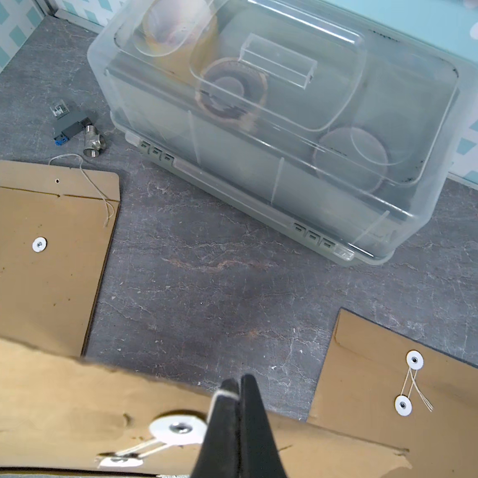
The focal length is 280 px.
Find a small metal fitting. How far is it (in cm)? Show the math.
Location: (93, 145)
Opposite edges: (94, 158), (95, 127)
Size in pixels = √((95 − 94)² + (158 − 127)²) = 31 px
Physical size ≈ 5.5 cm
Depth = focal length × physical size / size in pixels = 280 × 5.5 / 31 = 49.7 cm
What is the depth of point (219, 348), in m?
0.434
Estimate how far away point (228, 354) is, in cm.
43.2
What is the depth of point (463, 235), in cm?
47.1
